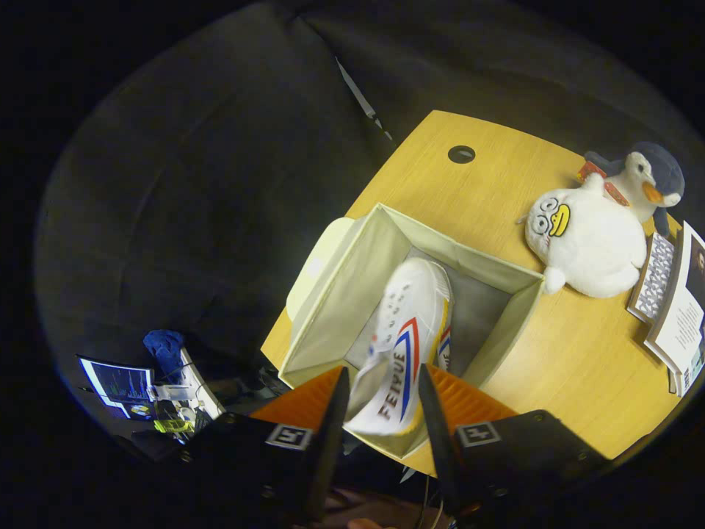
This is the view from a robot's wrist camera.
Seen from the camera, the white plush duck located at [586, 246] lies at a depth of 18.7 cm.
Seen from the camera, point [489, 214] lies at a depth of 36.4 cm.
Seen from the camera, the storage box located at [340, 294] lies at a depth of 28.3 cm.
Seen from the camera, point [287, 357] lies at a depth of 25.9 cm.
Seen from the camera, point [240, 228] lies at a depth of 72.8 cm.
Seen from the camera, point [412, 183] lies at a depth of 46.1 cm.
